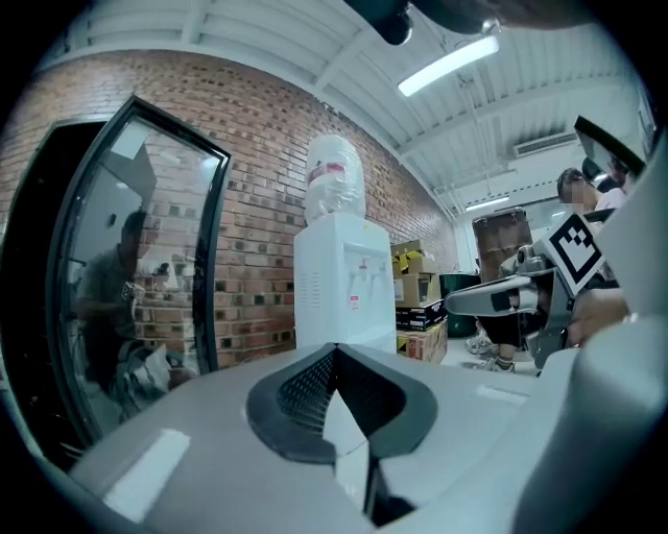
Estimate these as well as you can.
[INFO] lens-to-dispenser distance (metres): 0.429
